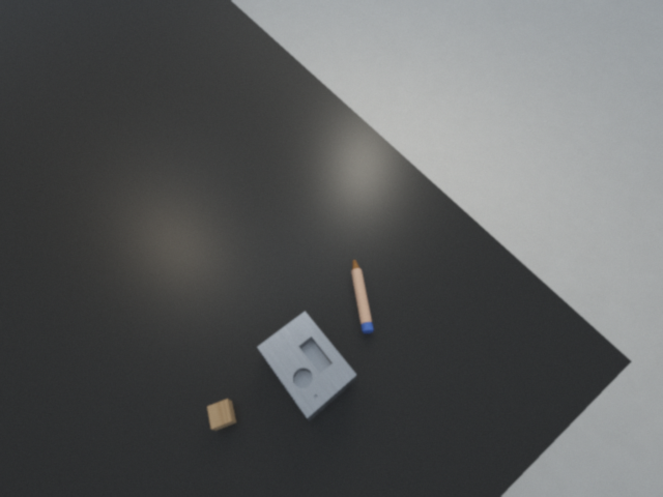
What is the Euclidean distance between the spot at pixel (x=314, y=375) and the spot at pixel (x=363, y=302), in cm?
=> 15.6
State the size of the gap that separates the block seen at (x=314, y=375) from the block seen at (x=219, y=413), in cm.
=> 7.6
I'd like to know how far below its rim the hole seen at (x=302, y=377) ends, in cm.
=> 1.9
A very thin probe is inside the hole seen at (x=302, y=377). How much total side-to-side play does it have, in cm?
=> 2.9
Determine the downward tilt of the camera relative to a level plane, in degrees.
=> 59
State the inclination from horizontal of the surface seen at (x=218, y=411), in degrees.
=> 0
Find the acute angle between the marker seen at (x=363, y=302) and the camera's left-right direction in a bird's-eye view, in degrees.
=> 82
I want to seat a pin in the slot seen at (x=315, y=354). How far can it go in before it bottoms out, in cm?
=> 2.1
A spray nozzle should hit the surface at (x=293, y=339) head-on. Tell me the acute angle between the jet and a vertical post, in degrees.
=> 0
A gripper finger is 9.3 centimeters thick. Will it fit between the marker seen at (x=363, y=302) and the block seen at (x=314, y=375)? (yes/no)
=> no
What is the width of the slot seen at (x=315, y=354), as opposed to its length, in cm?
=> 2.5
